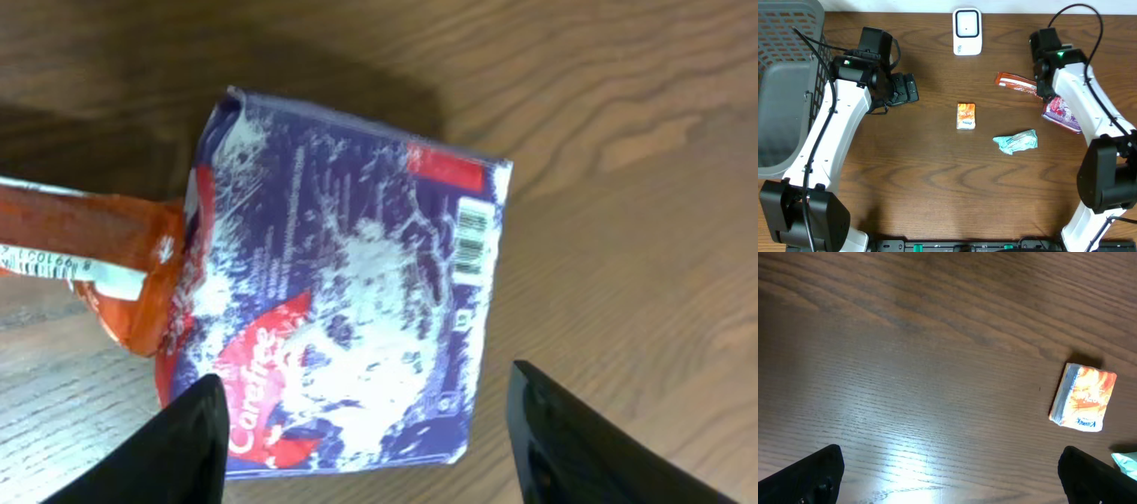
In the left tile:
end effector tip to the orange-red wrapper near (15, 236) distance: 4.1 in.
